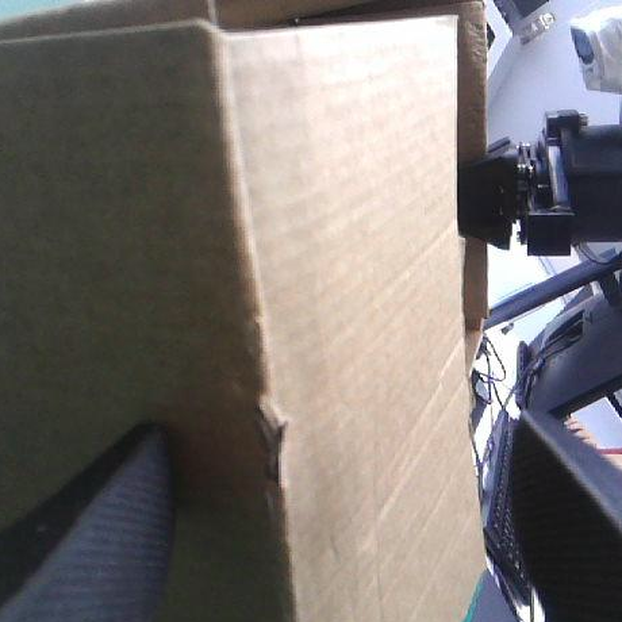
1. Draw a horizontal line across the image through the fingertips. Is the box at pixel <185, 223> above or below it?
Above.
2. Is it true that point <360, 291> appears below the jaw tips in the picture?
No.
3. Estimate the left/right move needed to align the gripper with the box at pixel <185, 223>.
2.4 centimeters to the left.
